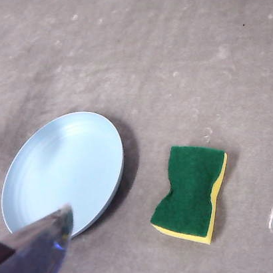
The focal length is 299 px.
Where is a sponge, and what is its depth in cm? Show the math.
Location: (190, 193)
Edges: (179, 238), (198, 146)
Apparent size = √((198 - 179)² + (238 - 146)²) = 94 px
Real size ≈ 10.4 cm
Depth = focal length × real size / apparent size = 299 × 10.4 / 94 = 33.1 cm
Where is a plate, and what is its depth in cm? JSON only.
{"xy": [61, 170], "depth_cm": 44.7}
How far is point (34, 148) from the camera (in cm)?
47.8
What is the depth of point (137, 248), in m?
0.357
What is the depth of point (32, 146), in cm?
47.8
